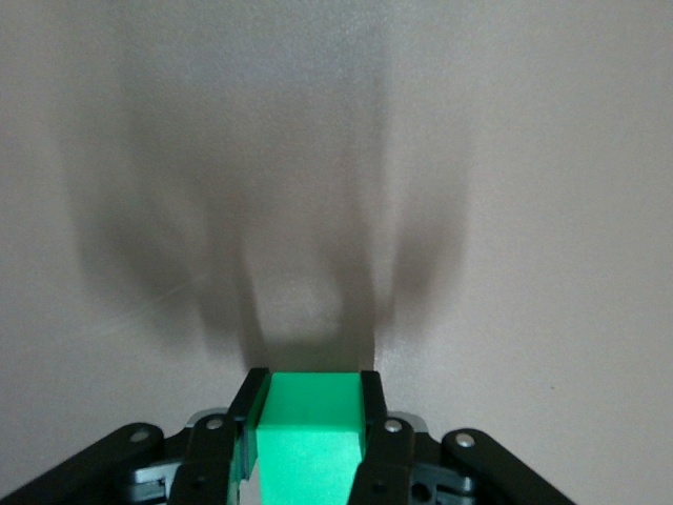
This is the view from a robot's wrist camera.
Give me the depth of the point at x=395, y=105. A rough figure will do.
0.14m
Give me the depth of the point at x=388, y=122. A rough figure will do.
0.14m
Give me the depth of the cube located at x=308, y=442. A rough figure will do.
0.13m
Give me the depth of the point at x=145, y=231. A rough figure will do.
0.15m
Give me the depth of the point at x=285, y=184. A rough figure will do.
0.15m
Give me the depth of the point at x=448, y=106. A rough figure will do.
0.14m
